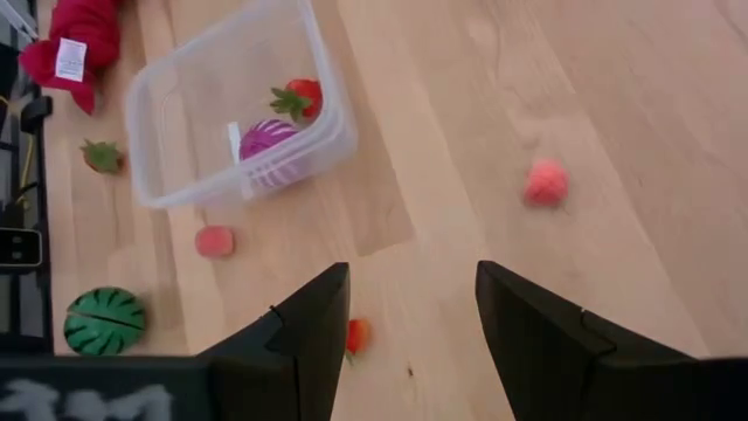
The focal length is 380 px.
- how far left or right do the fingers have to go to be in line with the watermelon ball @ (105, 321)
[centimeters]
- Left by 24.7 centimetres
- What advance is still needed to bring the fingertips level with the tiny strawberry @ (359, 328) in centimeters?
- 13.9 centimetres
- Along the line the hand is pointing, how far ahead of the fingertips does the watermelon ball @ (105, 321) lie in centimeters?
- 17.5 centimetres
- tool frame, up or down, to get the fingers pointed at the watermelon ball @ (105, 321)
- Down
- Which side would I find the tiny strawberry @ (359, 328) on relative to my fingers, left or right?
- Left
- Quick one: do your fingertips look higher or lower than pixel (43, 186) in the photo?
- Lower
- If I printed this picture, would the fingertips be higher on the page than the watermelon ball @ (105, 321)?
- Yes
